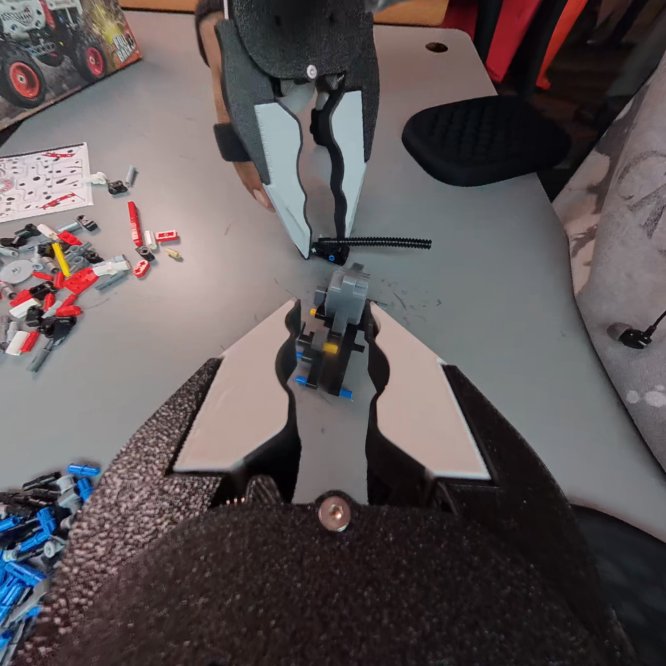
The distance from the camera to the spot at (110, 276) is 22.8 centimeters.
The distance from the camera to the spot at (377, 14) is 47.2 centimeters.
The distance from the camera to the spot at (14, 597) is 13.7 centimeters.
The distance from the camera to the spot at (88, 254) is 22.9 centimeters.
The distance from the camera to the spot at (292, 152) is 17.6 centimeters.
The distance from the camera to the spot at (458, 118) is 31.9 centimeters.
